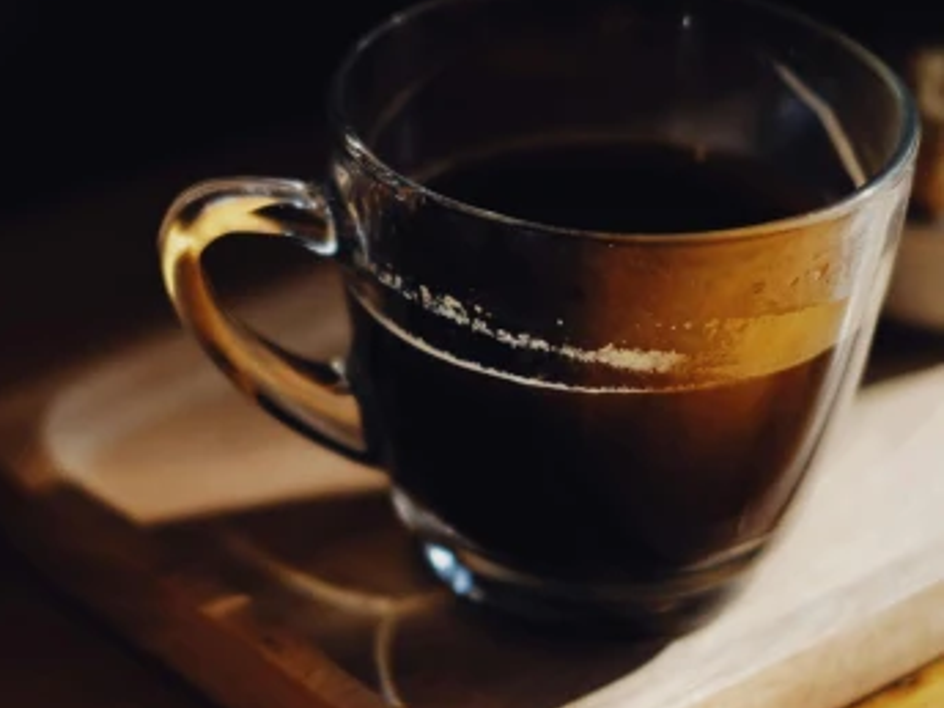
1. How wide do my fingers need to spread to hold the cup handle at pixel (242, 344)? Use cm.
around 2.5cm
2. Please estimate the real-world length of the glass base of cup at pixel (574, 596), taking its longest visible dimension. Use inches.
around 1.8in
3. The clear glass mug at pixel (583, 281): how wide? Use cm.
around 9.8cm
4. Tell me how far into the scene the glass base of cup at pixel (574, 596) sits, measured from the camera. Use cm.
around 50.3cm
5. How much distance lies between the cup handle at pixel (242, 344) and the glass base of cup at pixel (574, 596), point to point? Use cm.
around 6.5cm
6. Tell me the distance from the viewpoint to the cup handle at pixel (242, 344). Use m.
around 0.517m
